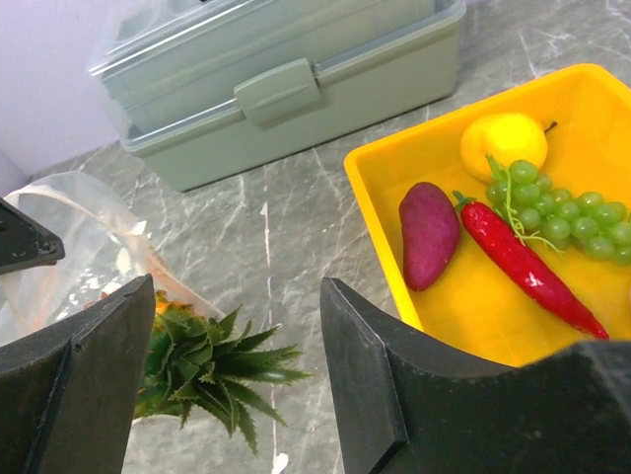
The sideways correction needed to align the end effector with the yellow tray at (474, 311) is 19.6 cm right.
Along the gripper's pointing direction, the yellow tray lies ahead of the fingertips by 10.6 cm.
